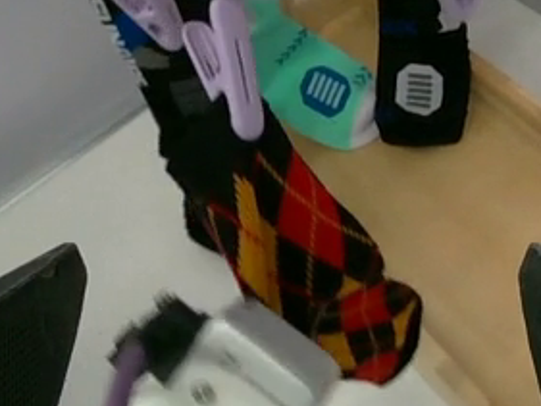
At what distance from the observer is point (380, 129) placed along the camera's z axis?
714mm

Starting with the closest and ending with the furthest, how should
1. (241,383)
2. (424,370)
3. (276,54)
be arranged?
(241,383)
(424,370)
(276,54)

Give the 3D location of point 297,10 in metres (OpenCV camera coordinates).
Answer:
(0.029, -0.202, 0.782)

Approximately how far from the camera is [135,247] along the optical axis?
2.396 feet

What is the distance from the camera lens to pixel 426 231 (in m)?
0.667

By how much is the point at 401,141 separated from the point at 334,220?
0.382m

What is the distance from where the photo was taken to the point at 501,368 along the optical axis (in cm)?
59.1

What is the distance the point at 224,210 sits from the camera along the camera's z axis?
0.320 metres

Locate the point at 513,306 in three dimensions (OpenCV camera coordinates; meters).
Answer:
(0.200, 0.085, 0.614)

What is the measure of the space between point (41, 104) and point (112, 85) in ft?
0.276

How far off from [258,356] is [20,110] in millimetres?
663

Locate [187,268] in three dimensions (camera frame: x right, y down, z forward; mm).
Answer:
(-75, 59, 705)

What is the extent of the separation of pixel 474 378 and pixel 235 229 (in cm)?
34.6

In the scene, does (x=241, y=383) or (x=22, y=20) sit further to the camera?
(x=22, y=20)

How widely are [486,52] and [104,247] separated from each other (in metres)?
0.431

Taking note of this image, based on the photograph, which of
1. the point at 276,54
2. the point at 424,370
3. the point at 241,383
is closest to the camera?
the point at 241,383

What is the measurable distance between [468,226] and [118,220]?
336 millimetres

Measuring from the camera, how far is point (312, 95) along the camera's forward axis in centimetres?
71.3

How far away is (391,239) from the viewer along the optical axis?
2.199 ft

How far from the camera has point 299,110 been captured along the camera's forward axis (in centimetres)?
72.1

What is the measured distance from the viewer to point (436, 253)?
2.146ft
